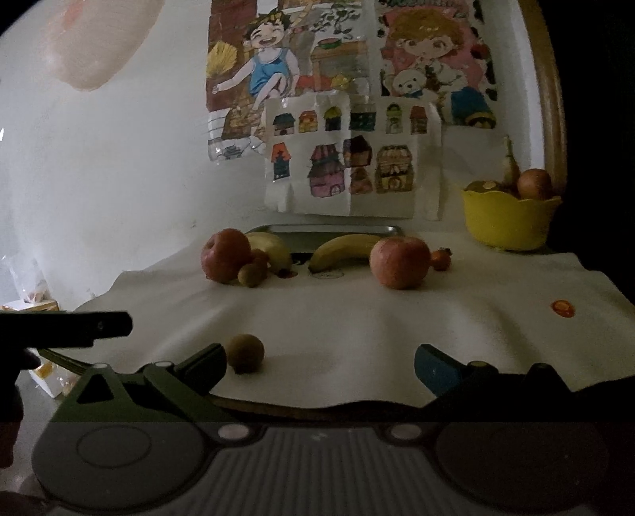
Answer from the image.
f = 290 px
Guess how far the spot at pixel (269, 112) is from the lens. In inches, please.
22.3 in
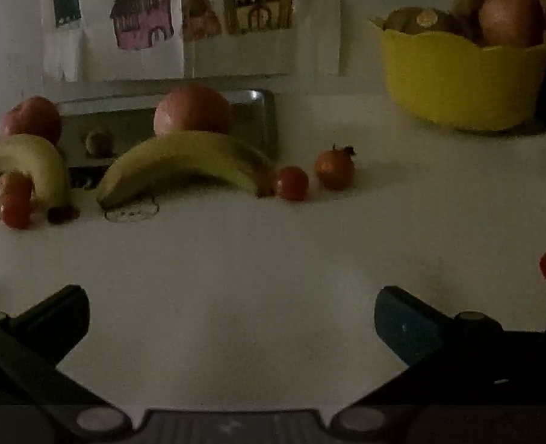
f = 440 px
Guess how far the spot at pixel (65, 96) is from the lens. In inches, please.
20.7 in
